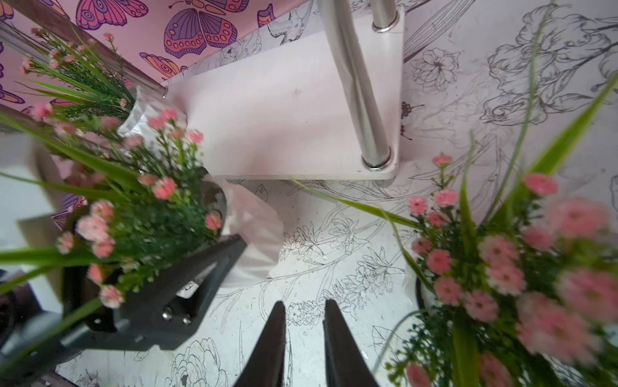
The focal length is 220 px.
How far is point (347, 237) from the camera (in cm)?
27.4
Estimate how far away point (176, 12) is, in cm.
51.2
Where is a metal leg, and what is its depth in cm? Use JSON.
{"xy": [335, 14], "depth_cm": 9.3}
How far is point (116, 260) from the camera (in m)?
0.123
